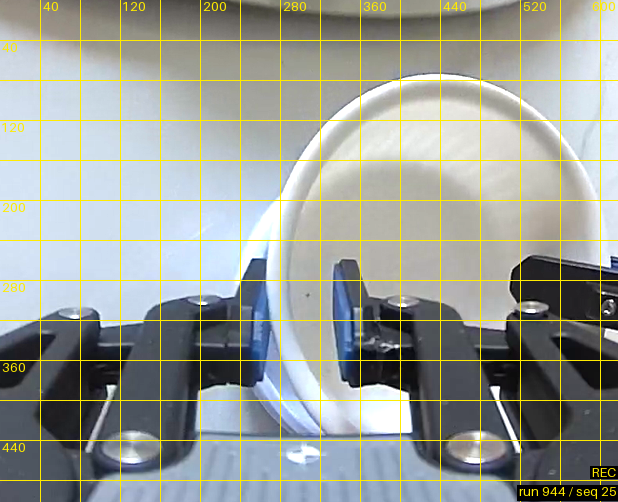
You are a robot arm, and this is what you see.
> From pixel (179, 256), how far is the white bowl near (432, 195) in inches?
4.3 inches
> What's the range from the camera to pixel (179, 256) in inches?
9.7 inches
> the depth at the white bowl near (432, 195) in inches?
7.8 inches
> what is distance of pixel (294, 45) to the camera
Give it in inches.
10.9 inches
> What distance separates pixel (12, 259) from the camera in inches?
8.4 inches
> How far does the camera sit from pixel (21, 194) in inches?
8.6 inches
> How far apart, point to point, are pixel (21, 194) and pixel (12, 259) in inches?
1.1 inches
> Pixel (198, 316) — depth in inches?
4.3 inches
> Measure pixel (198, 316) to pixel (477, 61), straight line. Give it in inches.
11.1 inches
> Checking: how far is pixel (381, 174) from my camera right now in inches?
7.4 inches
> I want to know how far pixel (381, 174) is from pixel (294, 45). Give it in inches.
4.7 inches
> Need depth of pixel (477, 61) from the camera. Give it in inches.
13.0 inches
